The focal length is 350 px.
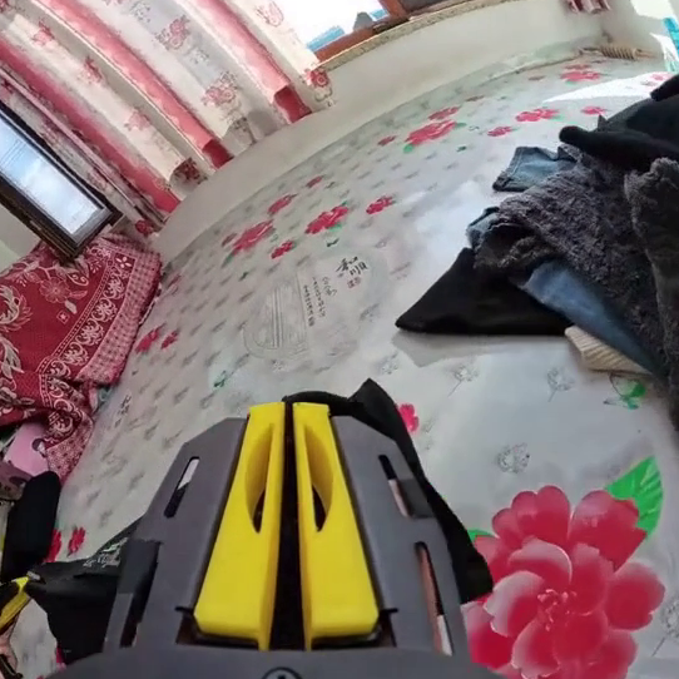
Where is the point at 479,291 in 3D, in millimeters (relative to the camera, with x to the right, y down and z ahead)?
(204, -75, 507)

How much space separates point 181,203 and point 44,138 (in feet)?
2.370

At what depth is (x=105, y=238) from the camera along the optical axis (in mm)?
1424

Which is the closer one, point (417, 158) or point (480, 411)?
point (480, 411)

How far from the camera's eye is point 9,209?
3.135ft

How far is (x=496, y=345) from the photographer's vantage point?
17.76 inches

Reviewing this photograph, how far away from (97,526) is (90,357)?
68.6 centimetres

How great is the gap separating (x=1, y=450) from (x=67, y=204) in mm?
1257

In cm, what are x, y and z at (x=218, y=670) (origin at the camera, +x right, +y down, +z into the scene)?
(-1.6, 4.9, 3.4)

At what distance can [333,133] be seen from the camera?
1470 mm

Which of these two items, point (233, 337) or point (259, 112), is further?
point (259, 112)

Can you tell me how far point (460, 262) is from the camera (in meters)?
0.576

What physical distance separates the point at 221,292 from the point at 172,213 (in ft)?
2.316

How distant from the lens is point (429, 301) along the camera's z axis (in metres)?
0.550

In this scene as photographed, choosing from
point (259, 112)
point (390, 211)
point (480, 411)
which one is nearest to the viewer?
point (480, 411)

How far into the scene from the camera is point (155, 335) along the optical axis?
3.767 ft

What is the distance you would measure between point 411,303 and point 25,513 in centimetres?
111.4

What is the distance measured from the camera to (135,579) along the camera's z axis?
1.98 inches

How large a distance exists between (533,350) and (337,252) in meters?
0.539

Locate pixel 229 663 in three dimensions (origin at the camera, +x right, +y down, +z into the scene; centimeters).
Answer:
(-1.5, 4.8, 3.6)

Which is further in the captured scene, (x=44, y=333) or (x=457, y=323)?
(x=44, y=333)

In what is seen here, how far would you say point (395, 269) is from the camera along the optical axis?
68.1cm

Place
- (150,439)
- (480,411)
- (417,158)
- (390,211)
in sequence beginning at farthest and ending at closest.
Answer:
(417,158), (390,211), (150,439), (480,411)
